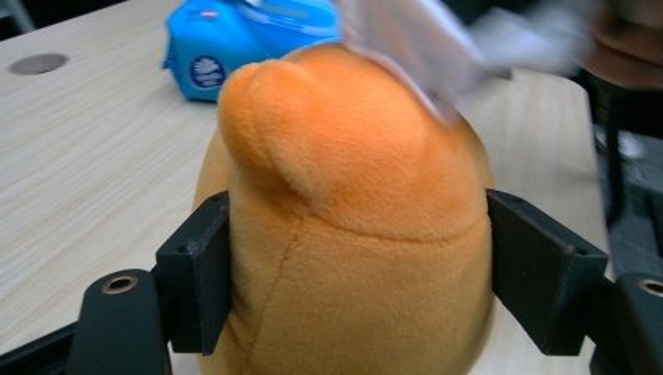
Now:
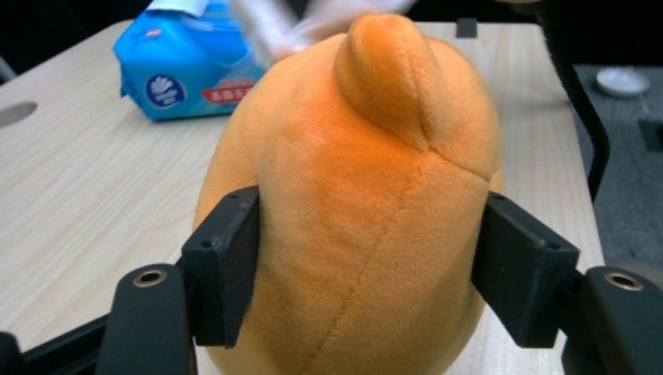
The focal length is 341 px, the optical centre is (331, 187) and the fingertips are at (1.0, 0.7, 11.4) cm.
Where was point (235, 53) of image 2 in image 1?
[286, 51]
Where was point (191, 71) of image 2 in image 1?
[239, 58]
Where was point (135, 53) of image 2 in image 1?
[187, 30]
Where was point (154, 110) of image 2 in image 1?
[191, 88]
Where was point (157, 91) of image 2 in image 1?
[200, 71]
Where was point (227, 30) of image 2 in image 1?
[282, 26]
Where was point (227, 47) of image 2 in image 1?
[279, 42]
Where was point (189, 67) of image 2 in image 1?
[238, 55]
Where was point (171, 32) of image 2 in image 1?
[227, 16]
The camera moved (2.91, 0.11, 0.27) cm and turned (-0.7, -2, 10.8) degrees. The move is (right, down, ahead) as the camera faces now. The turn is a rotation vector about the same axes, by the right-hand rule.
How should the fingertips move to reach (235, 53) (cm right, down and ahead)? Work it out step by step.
Same point in image 1: (286, 51)
Lens distortion: small
Without the rotation = (286, 51) rotated by (0.7, 2, -10.8) degrees = (273, 57)
Shift in x = 273 - 235 = 38 px
Pixels from centre = 273 - 331 = -58 px
Depth = (focal length × move right - pixels from centre × move ahead) / shift = (341 × 2.91 - (-58) × 0.27) / 38 = (992.31 - (-15.66)) / 38 = 1007.97 / 38 = 26.5 cm
Right of the camera = (x - centre x) × depth / focal length = (235 - 331) × 26.5 / 341 = -7.5 cm
Down from the camera = (y - centre y) × depth / focal length = (53 - 187) × 26.5 / 341 = -10.4 cm
Offset = (right, down, depth) - fingertips = (-7.5, -10.4, 26.5) - (1.0, 0.7, 11.4) = (-8.5, -11.1, 15.1) cm
Is that point where the fingertips would close? no
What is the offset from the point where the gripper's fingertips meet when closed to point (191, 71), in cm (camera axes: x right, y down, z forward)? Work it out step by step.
Same point in image 1: (239, 58)
Lens distortion: small
Without the rotation = (239, 58) rotated by (0.7, 2, -10.8) degrees = (229, 73)
Shift in x = 229 - 191 = 38 px
Pixels from centre = 229 - 331 = -102 px
Depth = (focal length × move right - pixels from centre × move ahead) / shift = (341 × 2.91 - (-102) × 0.27) / 38 = (992.31 - (-27.54)) / 38 = 1019.85 / 38 = 26.8 cm
Right of the camera ≈ -11.1 cm
Down from the camera ≈ -9.3 cm
Offset = (right, down, depth) - fingertips = (-11.1, -9.3, 26.8) - (1.0, 0.7, 11.4) = (-12.1, -10.0, 15.4) cm
Is that point where the fingertips would close? no
